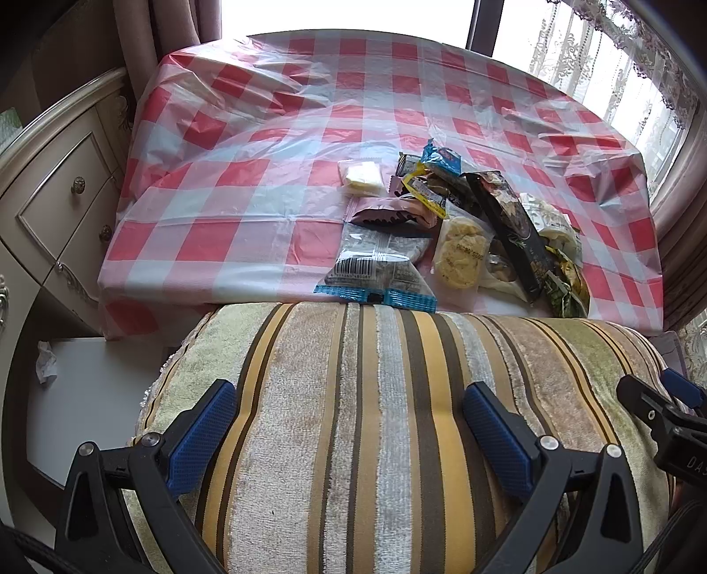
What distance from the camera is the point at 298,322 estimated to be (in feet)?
0.496

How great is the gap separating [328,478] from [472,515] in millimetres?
53

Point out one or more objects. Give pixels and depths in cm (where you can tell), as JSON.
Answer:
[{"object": "small pale yellow packet", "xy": [360, 176], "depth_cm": 25.3}, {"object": "striped cushion", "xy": [375, 424], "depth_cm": 10.0}, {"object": "cream drawer cabinet", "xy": [57, 198]}, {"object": "worktop", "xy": [247, 145], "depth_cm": 32.1}]

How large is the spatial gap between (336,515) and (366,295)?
0.443ft

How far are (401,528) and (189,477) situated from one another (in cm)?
7.0

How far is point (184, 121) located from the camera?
0.273 metres

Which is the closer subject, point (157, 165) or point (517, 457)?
point (517, 457)

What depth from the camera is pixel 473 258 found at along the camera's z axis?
7.80 inches

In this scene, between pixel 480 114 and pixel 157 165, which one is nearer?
pixel 157 165

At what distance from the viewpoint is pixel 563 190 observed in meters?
0.334

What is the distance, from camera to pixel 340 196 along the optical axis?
0.871 feet

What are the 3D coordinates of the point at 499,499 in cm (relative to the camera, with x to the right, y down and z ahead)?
(5.3, 6.8, 6.7)

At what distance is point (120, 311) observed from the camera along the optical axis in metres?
0.225

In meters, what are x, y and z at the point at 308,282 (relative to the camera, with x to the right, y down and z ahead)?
(-0.032, -0.018, 0.211)

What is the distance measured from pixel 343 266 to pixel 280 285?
58 millimetres

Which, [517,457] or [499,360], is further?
[499,360]

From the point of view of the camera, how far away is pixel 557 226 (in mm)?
231

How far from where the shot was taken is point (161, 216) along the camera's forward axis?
0.247 meters
